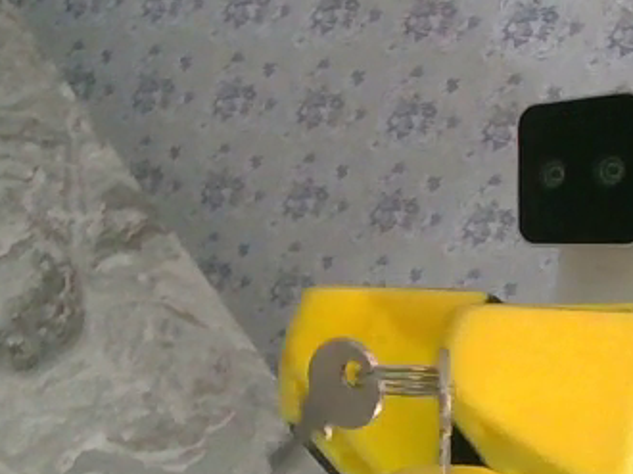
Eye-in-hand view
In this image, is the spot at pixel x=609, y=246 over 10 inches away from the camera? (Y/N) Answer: N
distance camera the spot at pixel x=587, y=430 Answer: 4.4 inches
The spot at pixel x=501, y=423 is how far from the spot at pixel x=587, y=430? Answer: 0.5 inches
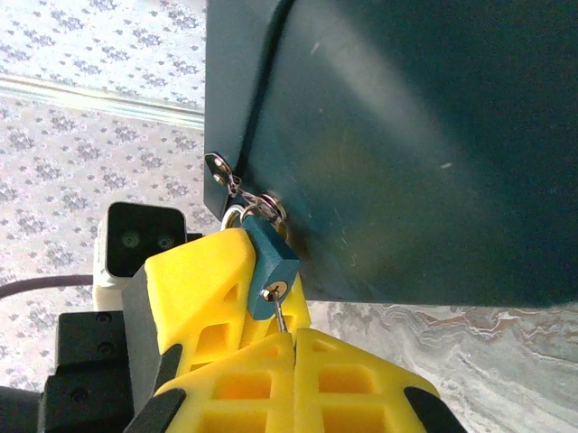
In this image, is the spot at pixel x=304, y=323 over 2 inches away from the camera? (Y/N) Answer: Y
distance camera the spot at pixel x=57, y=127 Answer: 29.9 inches
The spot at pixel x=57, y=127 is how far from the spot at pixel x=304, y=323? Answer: 33.4 inches
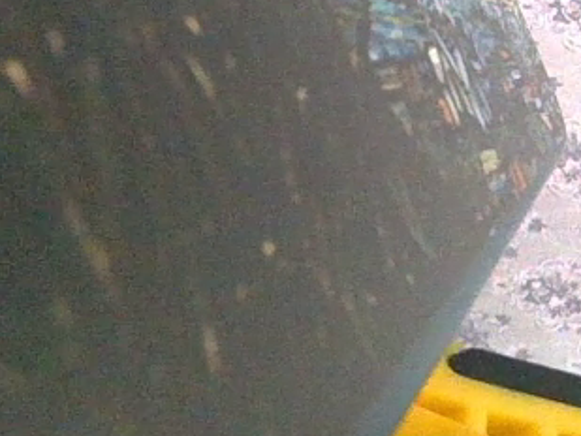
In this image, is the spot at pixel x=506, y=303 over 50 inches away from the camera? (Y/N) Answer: N
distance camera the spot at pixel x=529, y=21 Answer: 22.6 inches
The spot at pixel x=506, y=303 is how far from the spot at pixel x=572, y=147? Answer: 5.7 inches
